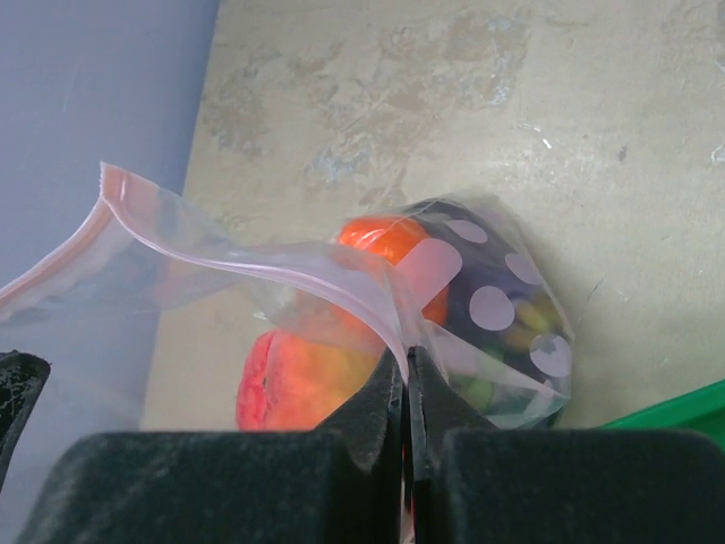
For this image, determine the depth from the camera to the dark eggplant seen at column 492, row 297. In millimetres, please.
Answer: 263
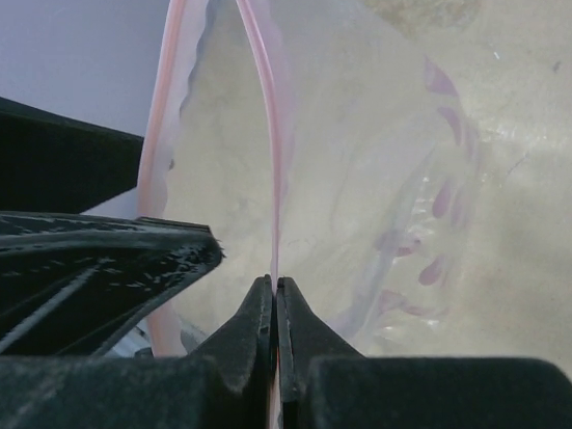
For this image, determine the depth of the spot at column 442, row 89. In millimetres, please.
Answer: 444
